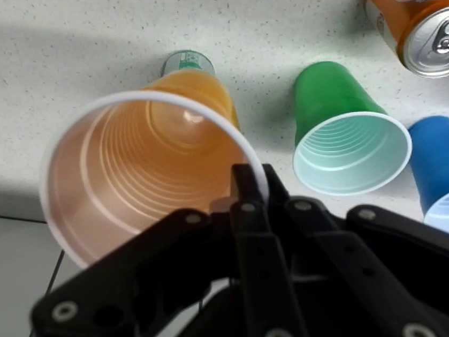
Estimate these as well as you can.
Prompt: More than 20 cm wide: is that true of the tapered green plastic cup near (353, 142)?
Response: nope

Prompt: What is the direct line distance between the tapered green plastic cup near (353, 142) and the orange Fanta can near (432, 23), in centimetres? Number only.
Response: 12.5

Prompt: How far off is the orange cup near (139, 161) from whoever took this picture, in centimetres? Number only.
Response: 21.5

Prompt: So how far away from us is the tapered green plastic cup near (353, 142) in this picture, in centimetres? Number only.
Response: 36.2

